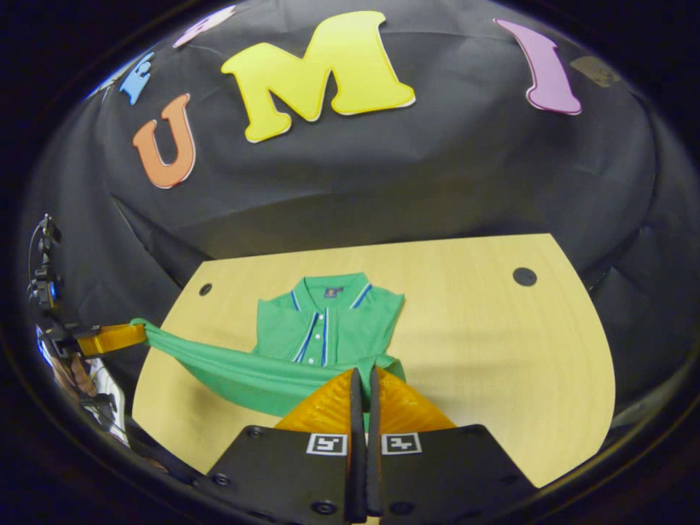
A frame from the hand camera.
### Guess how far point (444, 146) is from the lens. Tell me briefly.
About 0.354 m.

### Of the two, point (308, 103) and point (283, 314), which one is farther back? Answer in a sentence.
Point (283, 314) is farther.

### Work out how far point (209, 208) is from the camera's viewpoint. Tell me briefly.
Looks like 0.545 m.

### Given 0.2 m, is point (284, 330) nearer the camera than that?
Nope.

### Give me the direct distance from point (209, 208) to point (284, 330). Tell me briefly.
Around 0.424 m, point to point.

